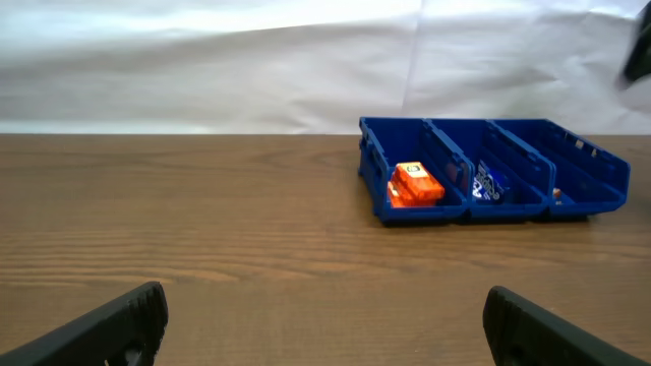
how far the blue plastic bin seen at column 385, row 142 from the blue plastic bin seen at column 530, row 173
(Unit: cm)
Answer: 18.9
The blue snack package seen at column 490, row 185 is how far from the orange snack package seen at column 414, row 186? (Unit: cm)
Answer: 11.4
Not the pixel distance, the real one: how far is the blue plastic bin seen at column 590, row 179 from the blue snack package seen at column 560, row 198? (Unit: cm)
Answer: 4.4
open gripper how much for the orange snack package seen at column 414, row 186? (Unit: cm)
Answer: 6.1
